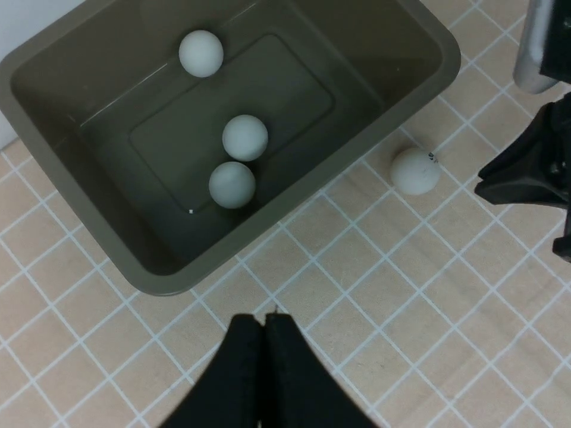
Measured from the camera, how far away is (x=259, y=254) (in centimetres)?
46.1

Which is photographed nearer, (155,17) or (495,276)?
(155,17)

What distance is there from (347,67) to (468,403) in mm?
307

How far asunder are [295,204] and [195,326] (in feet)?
0.473

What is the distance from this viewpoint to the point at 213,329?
0.440 m

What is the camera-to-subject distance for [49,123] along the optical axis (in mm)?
416

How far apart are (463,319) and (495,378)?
51mm

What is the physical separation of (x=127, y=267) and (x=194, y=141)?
6.40 inches

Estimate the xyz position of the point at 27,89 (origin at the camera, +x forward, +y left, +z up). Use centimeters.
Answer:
(39.4, 19.3, 9.3)

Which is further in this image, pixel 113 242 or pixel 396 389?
pixel 396 389

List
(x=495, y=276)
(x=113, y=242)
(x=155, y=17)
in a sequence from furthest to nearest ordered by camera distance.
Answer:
1. (x=495, y=276)
2. (x=155, y=17)
3. (x=113, y=242)

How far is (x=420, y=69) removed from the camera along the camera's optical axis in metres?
0.435

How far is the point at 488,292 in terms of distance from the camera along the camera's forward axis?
0.469m

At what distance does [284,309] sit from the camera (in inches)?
17.70

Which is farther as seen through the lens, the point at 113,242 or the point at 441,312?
the point at 441,312

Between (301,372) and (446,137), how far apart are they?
17.88 inches

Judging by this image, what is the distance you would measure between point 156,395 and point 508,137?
1.268 feet

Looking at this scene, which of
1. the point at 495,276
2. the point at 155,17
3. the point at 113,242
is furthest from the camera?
the point at 495,276

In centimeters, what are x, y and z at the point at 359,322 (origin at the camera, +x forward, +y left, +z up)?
(45.2, -6.1, -9.1)

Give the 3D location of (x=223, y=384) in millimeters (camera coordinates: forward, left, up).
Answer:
(84, 10, -27)

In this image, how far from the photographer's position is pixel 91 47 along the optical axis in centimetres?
41.0

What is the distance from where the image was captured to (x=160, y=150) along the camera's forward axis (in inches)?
18.59

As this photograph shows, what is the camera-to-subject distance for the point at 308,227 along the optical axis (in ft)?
1.547
